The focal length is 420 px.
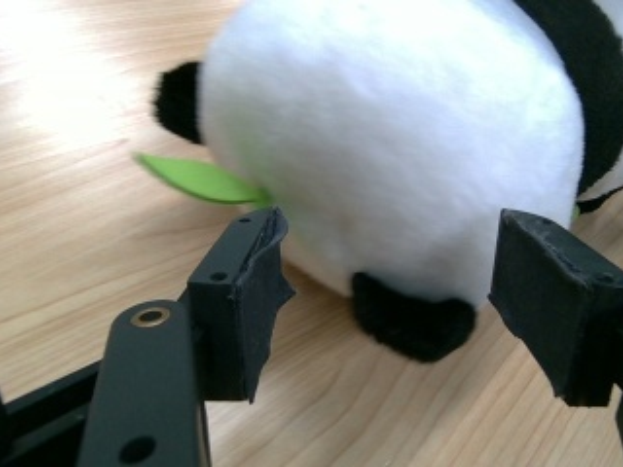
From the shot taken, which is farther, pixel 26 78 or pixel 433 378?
pixel 26 78

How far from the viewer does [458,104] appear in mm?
119

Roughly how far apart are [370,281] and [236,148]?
0.063 m

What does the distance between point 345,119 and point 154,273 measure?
10.2 cm

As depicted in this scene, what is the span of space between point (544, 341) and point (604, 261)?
0.063 feet

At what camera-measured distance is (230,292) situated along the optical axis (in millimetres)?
73

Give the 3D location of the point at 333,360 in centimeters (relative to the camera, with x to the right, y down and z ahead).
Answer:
(0.9, 5.0, 16.4)

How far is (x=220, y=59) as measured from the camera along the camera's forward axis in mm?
137

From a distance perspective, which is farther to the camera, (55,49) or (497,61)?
(55,49)

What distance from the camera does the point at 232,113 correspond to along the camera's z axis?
13.9 centimetres

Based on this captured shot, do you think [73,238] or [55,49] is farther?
[55,49]

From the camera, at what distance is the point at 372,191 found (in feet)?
0.420

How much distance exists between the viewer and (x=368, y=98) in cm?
12.1

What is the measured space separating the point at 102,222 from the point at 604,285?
183 mm

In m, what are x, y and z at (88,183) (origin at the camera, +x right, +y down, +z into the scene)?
(-0.100, -0.022, 0.198)

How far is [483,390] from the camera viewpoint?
6.51 inches

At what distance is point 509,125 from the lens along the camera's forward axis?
12.1 centimetres

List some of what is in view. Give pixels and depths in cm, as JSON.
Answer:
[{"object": "green felt leaf", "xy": [197, 179], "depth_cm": 14.2}, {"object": "plush panda", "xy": [402, 125], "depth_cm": 12.1}]
